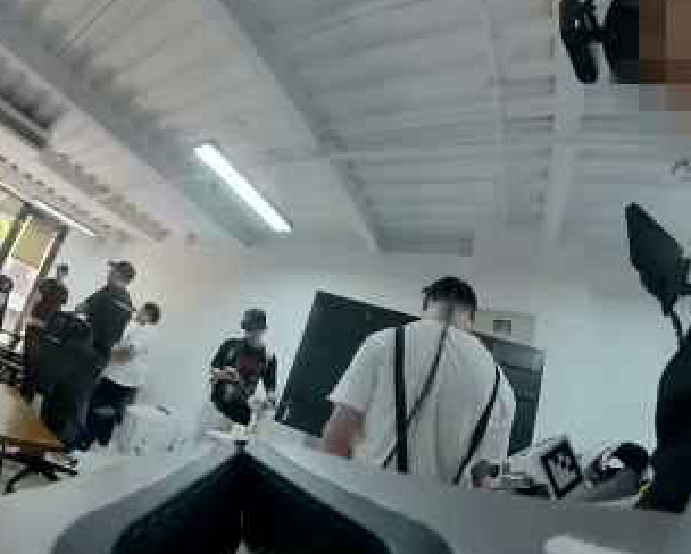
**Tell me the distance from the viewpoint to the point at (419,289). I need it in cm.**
321 centimeters

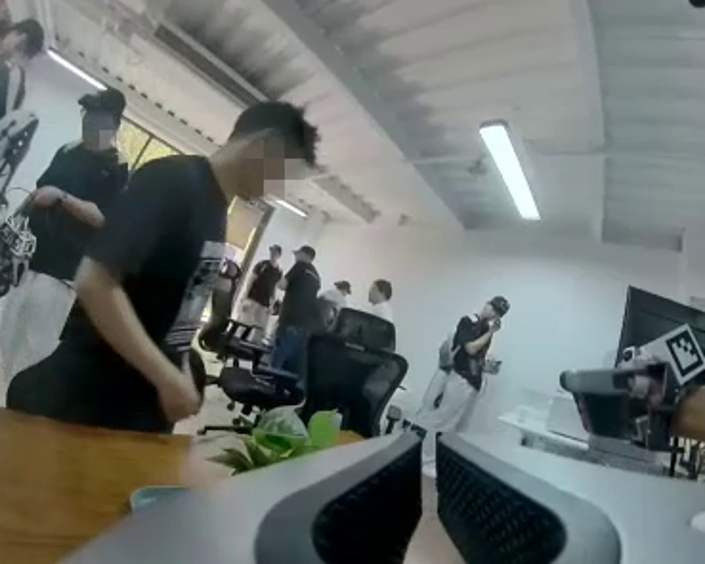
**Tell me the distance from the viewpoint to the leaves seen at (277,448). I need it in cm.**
37 centimeters

